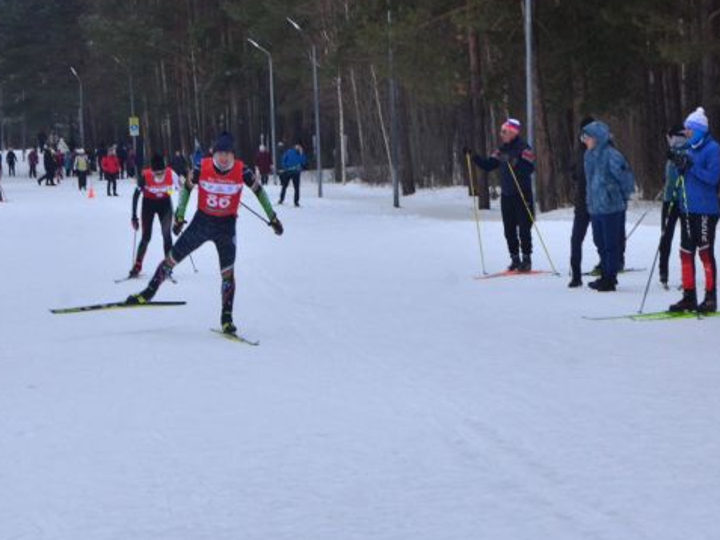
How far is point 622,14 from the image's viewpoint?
39.9 meters

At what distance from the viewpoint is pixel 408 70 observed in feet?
149

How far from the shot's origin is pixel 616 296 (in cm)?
1836

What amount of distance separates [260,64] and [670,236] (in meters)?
62.3

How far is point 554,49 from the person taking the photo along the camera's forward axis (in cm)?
4153

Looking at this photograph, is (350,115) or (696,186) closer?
(696,186)

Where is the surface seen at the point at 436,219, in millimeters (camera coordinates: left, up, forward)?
(-1727, 1134, 38575)

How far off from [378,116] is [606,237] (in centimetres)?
5404

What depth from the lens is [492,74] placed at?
1716 inches

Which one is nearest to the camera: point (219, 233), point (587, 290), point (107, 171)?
point (219, 233)

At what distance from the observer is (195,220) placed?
1521cm

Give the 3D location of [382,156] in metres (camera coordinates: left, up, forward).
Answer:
(-0.93, 4.66, 70.36)

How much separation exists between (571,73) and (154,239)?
15156 millimetres

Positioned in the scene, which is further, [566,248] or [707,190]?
[566,248]

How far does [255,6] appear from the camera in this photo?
7479cm

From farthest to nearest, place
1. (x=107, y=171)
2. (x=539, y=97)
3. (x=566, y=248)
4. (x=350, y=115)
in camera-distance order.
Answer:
1. (x=350, y=115)
2. (x=107, y=171)
3. (x=539, y=97)
4. (x=566, y=248)

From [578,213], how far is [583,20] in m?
23.7

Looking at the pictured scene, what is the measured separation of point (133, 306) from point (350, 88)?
59.1 m

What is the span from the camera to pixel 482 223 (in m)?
34.5

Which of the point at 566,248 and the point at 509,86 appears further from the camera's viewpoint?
the point at 509,86

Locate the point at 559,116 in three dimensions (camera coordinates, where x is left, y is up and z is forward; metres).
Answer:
(-5.46, 4.20, 47.06)

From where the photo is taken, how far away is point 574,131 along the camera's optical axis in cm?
4746

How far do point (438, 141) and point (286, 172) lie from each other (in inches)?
1098
